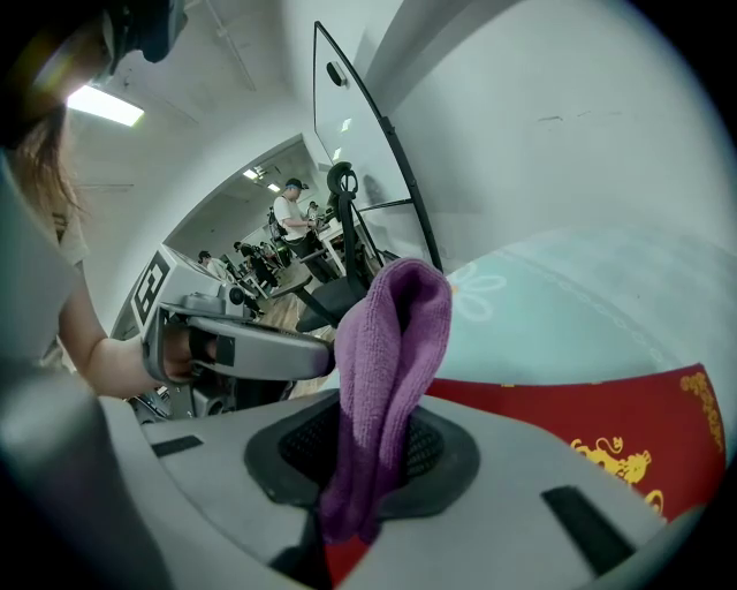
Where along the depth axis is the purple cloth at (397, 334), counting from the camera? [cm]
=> 8.6 cm
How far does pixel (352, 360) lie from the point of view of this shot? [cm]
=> 8.4 cm
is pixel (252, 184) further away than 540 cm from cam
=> no
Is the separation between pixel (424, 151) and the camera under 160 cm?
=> yes
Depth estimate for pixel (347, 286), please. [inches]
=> 42.1 in
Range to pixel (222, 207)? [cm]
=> 331.9 cm
